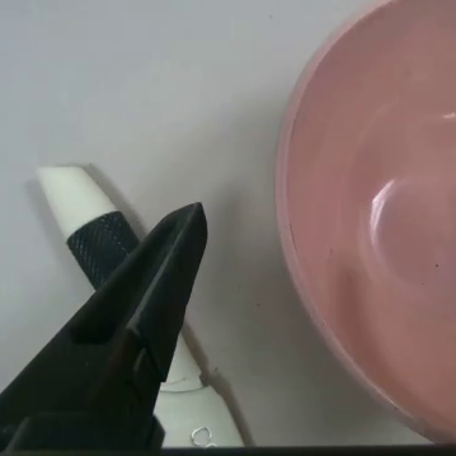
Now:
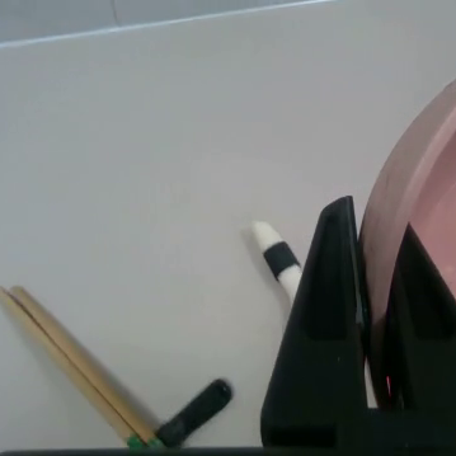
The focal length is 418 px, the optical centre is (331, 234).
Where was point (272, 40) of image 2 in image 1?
out of view
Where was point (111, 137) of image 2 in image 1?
out of view
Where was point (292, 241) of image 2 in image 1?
[139, 199]
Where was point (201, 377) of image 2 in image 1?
out of view
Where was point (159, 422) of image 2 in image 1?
out of view
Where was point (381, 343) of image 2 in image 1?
on the gripper
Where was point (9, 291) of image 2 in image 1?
out of view
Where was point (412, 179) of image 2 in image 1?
moved
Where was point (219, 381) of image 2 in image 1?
out of view
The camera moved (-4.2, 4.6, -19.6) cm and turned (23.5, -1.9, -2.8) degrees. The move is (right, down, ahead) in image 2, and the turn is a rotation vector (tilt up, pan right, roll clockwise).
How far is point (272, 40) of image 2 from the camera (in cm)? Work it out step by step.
Match in image 1: out of view, so can't triangulate
Estimated depth ≈ 56.7 cm
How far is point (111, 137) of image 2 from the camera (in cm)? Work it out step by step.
Match in image 1: out of view, so can't triangulate
Estimated depth ≈ 41.0 cm
